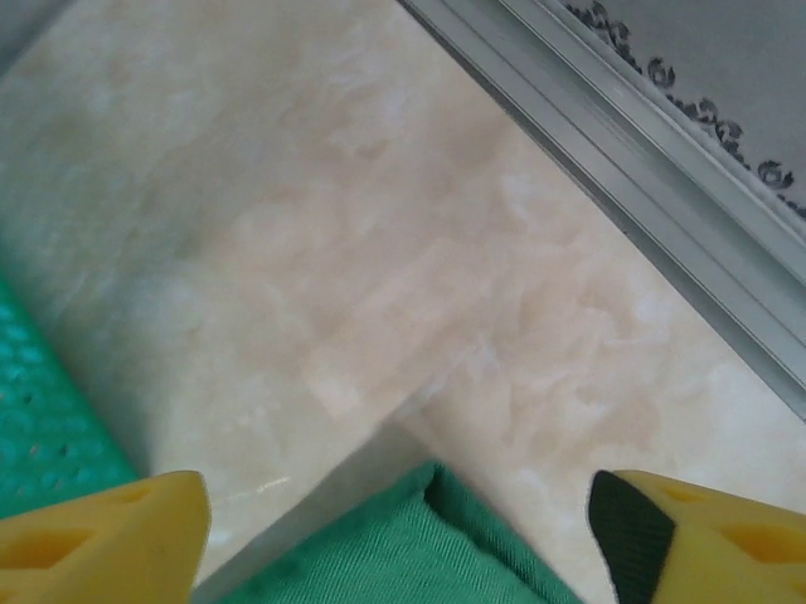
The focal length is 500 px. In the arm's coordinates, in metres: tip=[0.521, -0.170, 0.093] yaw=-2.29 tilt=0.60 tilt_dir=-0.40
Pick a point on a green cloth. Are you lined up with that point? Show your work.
Green cloth: at (421, 544)
Going straight down, the gripper lands at: (453, 436)
Gap right in the picture ≈ -0.009 m
Gap up in the picture ≈ -0.033 m
Picture right, in the arm's axes = (cos(yaw), sin(yaw)) = (cos(-2.29), sin(-2.29)) = (-0.659, -0.752)
Picture up, in the arm's axes = (-sin(yaw), cos(yaw)) = (0.752, -0.659)
Move = gap right × picture right + gap up × picture up = -0.009 × (-0.659, -0.752) + (-0.033) × (0.752, -0.659) = (-0.019, 0.029) m
Target = tip + move = (0.521, -0.170) + (-0.019, 0.029) = (0.502, -0.141) m
Distance to move = √((-0.019)² + 0.029²) = 0.035 m
Lined up (within 0.02 m)? 0.035 ≥ 0.02, so no
